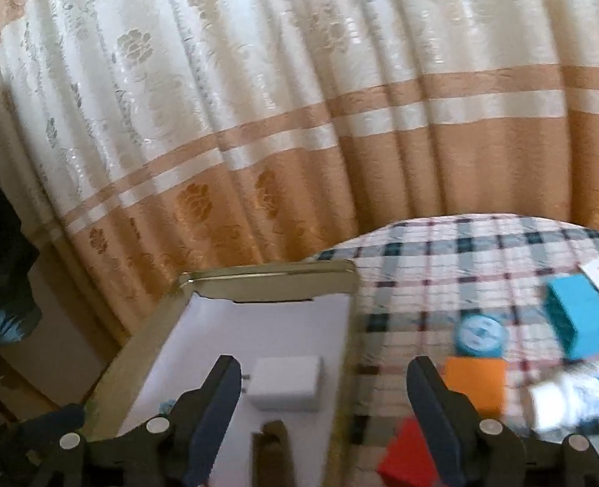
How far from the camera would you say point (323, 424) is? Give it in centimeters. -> 19.1 centimeters or so.
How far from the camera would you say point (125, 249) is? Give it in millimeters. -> I'd estimate 783 millimeters.
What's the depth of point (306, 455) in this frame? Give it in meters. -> Roughly 0.174 meters.
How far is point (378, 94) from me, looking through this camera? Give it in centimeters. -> It's about 38.2 centimeters away.
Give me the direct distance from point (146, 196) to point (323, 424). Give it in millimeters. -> Roughly 617 millimeters.
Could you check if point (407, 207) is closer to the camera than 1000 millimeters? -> yes
